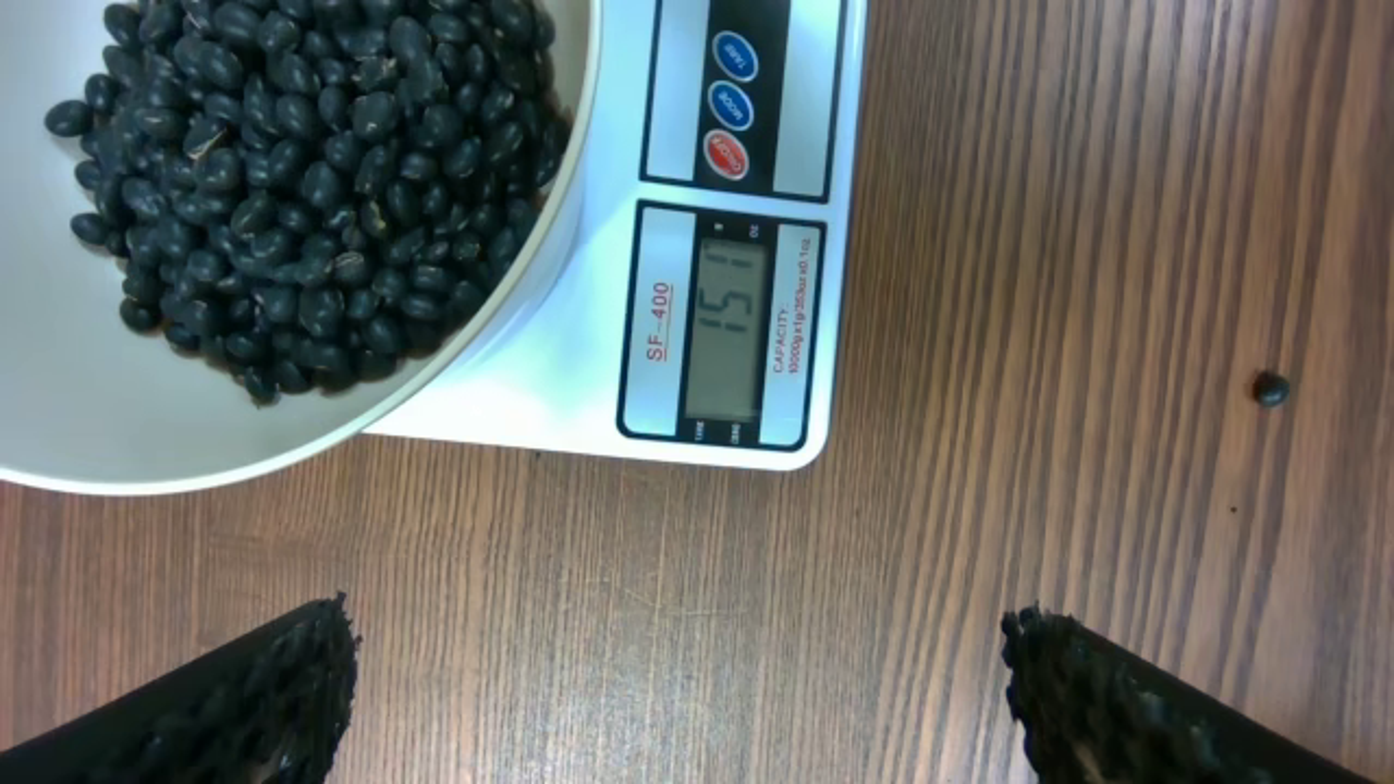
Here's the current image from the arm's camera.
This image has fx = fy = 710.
Tell me how wide the display is. Use centimetres. Answer: 1.9
